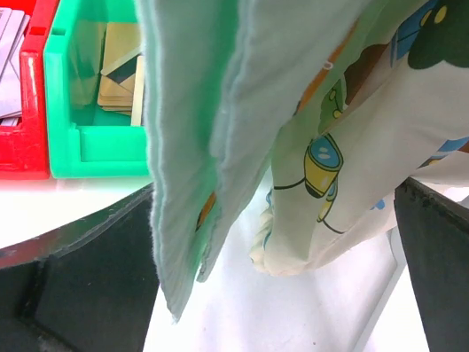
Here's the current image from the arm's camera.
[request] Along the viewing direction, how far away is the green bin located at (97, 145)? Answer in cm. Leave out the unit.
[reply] 20.9
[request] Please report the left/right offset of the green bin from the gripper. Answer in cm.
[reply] left by 10.2
